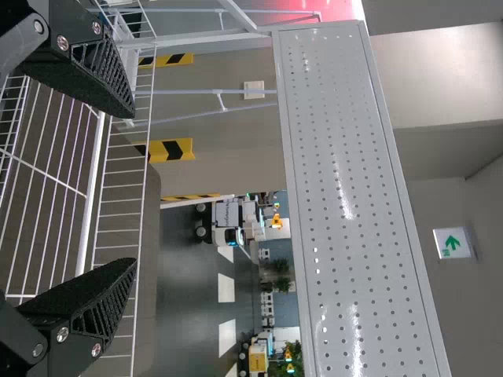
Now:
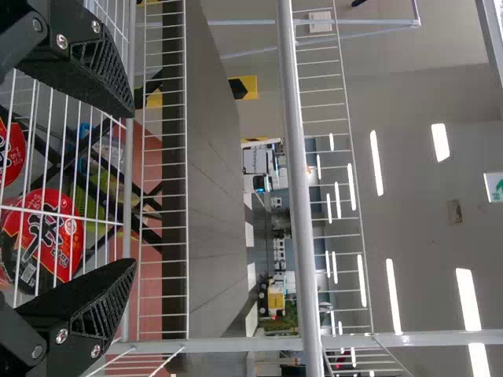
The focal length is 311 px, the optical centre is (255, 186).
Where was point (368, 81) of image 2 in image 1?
hidden
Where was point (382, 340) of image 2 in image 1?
out of view
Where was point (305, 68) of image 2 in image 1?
hidden
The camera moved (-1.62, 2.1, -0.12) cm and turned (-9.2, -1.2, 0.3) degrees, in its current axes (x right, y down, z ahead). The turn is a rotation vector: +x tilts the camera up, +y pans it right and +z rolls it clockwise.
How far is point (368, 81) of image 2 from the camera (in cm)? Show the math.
In image 1: hidden, so can't triangulate
Depth by eye ≈ 162.6 cm
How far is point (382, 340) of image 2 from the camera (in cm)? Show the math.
In image 1: out of view, so can't triangulate
Depth by eye ≈ 43.3 cm
